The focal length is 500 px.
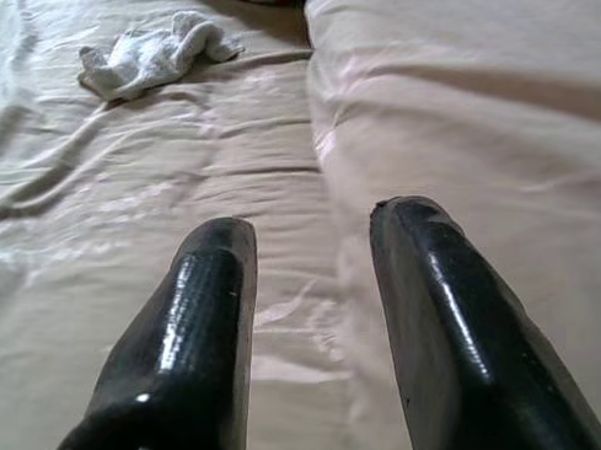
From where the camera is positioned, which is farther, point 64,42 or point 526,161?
point 64,42

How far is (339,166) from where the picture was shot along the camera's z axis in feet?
1.030

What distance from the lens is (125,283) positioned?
14.12 inches

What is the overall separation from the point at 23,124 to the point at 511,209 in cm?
50.1

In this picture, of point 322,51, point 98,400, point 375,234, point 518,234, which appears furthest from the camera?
point 322,51

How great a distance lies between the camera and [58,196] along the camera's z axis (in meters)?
0.446

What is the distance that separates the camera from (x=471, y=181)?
23.2 cm

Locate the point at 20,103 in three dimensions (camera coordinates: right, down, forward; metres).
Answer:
(-0.303, -0.131, 0.547)

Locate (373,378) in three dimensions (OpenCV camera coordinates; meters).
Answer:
(0.032, 0.068, 0.216)

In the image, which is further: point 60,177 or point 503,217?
point 60,177

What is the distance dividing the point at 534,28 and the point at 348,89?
0.133 meters

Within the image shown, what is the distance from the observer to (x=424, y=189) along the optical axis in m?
0.243

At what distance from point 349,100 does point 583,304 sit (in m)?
0.203

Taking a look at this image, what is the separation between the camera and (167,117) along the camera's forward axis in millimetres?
524

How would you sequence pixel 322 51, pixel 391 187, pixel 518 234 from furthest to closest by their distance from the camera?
pixel 322 51, pixel 391 187, pixel 518 234

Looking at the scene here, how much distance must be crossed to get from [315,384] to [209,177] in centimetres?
23.2

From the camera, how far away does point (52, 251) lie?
0.395 m

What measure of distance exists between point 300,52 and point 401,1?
0.181 m

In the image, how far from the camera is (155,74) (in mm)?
558

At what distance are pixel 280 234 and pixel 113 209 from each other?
15.4 centimetres

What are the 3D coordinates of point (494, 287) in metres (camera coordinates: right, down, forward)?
(0.026, 0.008, 0.066)

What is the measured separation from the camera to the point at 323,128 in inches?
14.78

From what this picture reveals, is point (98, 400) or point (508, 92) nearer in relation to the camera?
point (98, 400)
